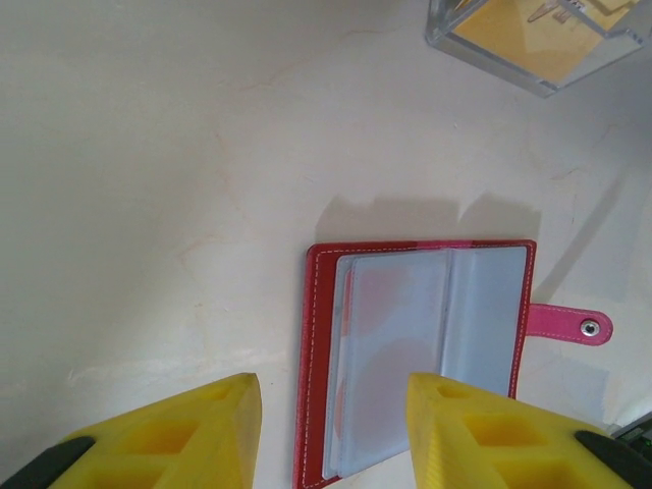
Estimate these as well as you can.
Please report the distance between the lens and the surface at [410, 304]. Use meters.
Approximately 0.177 m.

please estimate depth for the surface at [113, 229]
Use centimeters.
Approximately 11.4 cm.

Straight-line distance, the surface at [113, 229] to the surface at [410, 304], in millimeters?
Approximately 121 mm.

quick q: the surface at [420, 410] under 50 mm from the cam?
No.

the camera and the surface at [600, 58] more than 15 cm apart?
Yes.

